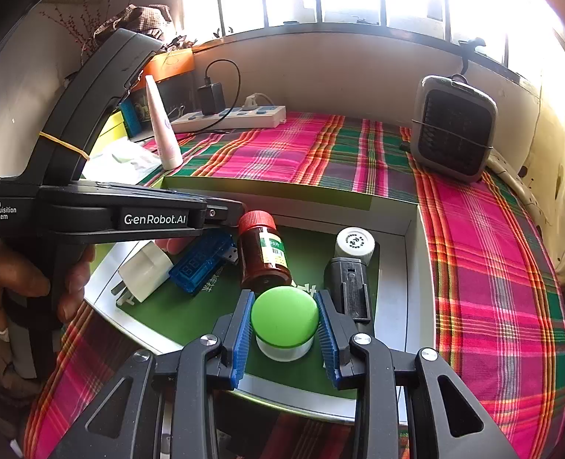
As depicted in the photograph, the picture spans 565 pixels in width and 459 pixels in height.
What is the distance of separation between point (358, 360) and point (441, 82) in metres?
0.31

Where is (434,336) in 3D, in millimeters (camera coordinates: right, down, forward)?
(72, 49, 81)

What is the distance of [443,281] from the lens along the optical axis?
13.9 centimetres

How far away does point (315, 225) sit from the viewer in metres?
0.19

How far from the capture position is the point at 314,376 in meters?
0.10

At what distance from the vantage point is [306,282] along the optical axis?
0.15 meters

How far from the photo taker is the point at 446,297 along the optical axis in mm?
129

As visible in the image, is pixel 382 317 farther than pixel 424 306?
Yes

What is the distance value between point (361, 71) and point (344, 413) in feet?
1.75

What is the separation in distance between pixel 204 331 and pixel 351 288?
94 mm

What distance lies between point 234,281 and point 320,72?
1.580 feet

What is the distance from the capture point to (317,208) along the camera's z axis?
0.18 m

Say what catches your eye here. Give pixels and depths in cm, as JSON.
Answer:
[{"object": "green-lidded white jar", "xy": [286, 320], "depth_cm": 10.0}, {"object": "shallow green-lined box", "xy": [411, 250], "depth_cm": 14.6}, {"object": "white-capped dark bottle", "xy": [355, 244], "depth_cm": 14.5}, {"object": "white plug adapter", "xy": [146, 270], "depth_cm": 14.0}, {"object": "blue USB meter", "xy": [201, 263], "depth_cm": 15.0}, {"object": "red-capped brown bottle", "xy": [264, 254], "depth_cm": 13.2}]

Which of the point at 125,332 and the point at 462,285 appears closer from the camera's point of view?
the point at 125,332

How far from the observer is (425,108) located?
0.705 feet

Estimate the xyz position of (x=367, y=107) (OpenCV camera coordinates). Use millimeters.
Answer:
(183, -265, 417)

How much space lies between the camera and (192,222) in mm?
101

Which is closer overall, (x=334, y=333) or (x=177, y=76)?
(x=334, y=333)
